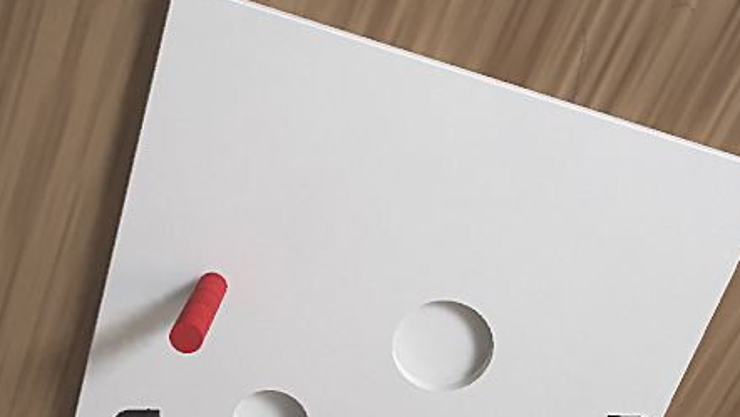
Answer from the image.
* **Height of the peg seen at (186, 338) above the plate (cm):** 3.3 cm
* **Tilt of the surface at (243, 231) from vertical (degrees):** 90 deg
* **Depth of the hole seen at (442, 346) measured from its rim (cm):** 0.4 cm
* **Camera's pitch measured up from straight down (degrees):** 18 deg
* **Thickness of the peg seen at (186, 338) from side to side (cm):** 0.8 cm
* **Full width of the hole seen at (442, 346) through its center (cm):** 3.0 cm
